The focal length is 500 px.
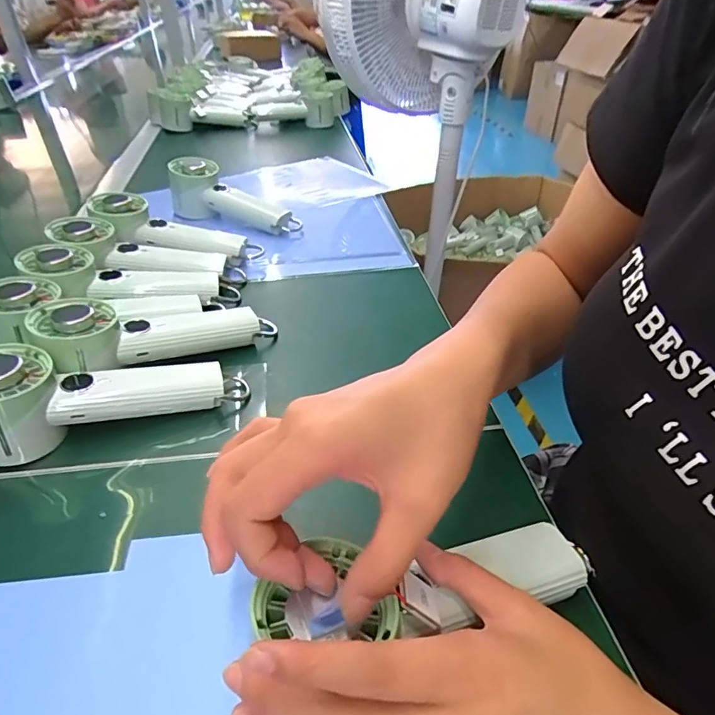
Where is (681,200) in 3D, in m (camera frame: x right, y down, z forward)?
(0.134, -0.064, 0.210)

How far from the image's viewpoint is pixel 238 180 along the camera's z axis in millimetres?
871

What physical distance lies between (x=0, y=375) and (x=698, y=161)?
402mm

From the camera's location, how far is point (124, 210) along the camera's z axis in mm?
546

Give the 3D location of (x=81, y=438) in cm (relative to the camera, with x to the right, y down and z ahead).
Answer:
(-20.0, 5.9, 35.3)

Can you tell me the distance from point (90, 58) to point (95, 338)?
233.9cm

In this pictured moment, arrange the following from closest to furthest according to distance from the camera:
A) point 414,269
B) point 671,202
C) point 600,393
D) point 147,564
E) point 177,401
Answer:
point 671,202, point 600,393, point 147,564, point 177,401, point 414,269

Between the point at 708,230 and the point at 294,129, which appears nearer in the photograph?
the point at 708,230

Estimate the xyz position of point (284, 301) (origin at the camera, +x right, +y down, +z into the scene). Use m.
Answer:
(-0.079, -0.059, 0.538)

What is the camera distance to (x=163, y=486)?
0.34 m

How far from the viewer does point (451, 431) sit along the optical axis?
205 mm

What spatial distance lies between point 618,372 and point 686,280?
0.05m

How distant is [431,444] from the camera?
0.654 feet

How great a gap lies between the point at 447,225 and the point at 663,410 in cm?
78.5

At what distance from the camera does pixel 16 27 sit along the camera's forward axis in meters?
2.13

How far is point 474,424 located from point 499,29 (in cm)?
71.6

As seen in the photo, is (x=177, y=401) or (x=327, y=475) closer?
(x=327, y=475)

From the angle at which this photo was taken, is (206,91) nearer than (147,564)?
No

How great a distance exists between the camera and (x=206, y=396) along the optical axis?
0.37m

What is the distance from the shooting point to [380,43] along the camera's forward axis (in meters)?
0.81

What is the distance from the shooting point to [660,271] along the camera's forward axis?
0.684 feet

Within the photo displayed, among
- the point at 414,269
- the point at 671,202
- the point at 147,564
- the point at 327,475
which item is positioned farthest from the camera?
the point at 414,269

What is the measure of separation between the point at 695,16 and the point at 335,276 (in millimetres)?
393
